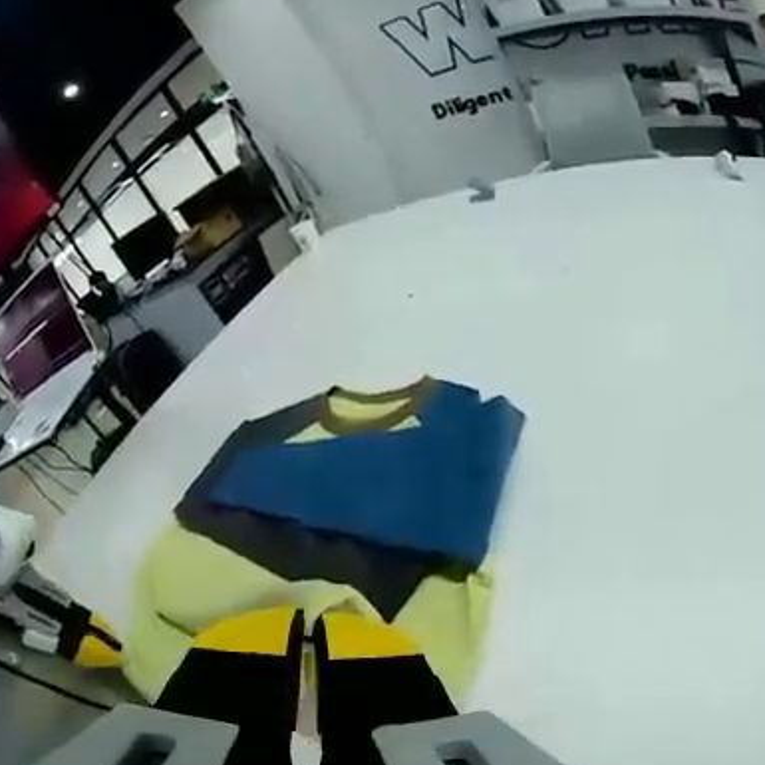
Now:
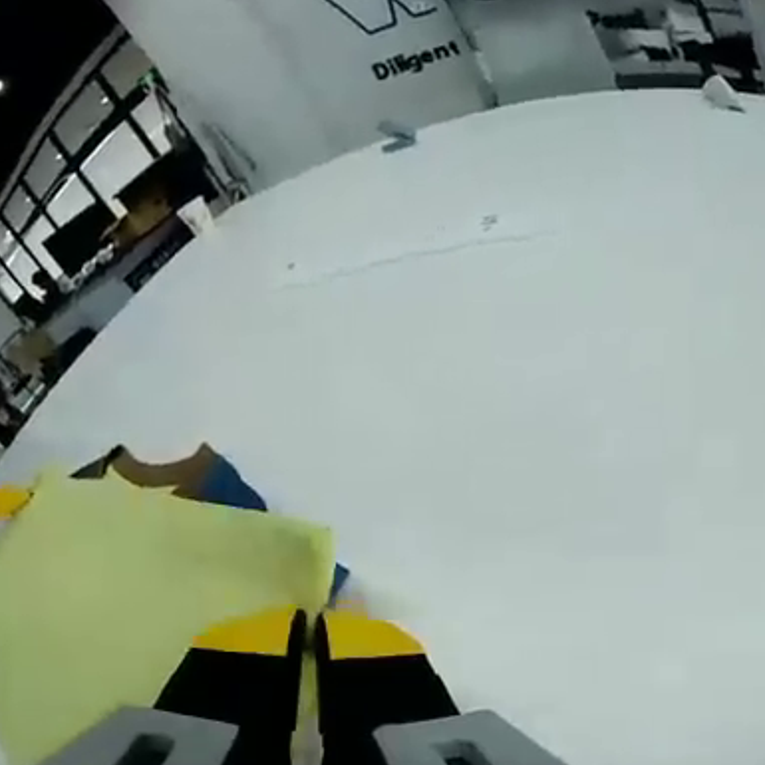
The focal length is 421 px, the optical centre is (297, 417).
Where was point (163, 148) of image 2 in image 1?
[228, 166]
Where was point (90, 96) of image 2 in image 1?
[154, 108]
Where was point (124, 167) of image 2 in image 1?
[185, 181]
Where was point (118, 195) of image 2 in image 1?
[178, 207]
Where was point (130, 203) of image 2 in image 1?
[196, 216]
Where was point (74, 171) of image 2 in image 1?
[131, 179]
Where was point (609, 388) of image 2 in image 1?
[623, 349]
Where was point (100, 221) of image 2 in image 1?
[167, 230]
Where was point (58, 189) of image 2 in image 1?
[111, 195]
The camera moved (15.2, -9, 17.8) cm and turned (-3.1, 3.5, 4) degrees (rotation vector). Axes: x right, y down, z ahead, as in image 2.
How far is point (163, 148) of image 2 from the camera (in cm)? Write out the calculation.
Same point in image 1: (228, 166)
Lens distortion: too large to triangulate
Depth ≈ 305.7 cm
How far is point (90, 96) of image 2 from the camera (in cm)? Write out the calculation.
Same point in image 1: (154, 108)
Lens distortion: too large to triangulate
Depth ≈ 272.0 cm
